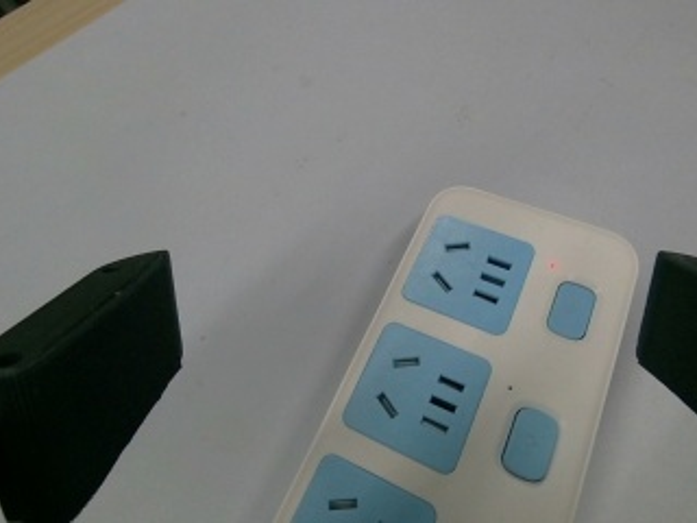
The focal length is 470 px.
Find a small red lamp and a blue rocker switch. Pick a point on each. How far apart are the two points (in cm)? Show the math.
Small red lamp: pixel (554, 262), depth ≈ 15.1 cm
Blue rocker switch: pixel (571, 312), depth ≈ 14.3 cm
Difference in the image plane ≈ 1.5 cm
Depth difference = 15.1 - 14.3 = 0.8 cm
Straight-line distance = √(difference in the image plane² + depth difference²) = √(1.5² + 0.8²) = 1.7 cm
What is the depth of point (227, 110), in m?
0.232
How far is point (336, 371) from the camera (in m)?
0.170
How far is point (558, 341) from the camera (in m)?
0.140
